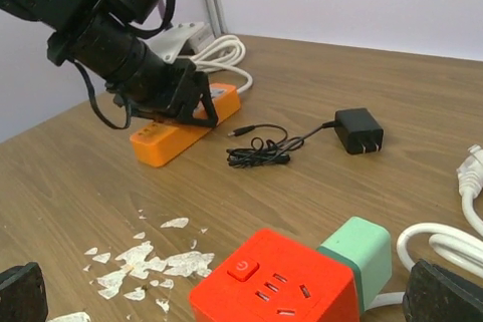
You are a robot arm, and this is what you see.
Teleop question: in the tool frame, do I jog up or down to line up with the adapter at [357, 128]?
down
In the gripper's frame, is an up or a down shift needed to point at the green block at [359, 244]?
down
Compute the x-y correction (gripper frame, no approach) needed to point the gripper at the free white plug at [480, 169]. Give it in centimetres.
20.4 cm right / 7.7 cm down
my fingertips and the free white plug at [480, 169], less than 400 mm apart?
yes
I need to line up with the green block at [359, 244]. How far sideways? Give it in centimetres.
7.2 cm right
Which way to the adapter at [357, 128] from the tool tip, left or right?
right
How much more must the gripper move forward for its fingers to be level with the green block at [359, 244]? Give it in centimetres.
9.4 cm
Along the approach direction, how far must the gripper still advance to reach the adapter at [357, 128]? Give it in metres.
0.285 m
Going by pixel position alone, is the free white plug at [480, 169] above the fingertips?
yes
